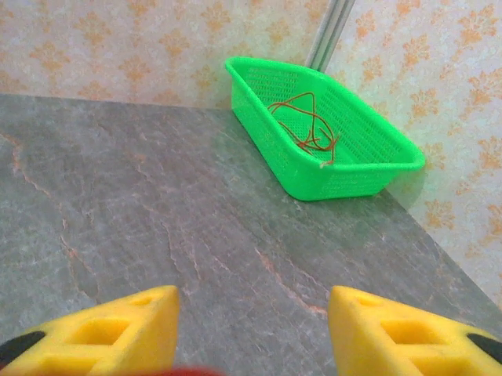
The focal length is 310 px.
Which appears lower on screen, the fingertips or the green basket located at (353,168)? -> In the image, the fingertips appear lower than the green basket located at (353,168).
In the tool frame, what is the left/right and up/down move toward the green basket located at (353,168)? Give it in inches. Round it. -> Go 5 inches to the right and 3 inches down.
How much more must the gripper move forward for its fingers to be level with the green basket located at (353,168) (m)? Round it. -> 0.30 meters more.
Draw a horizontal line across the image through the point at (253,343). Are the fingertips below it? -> No.
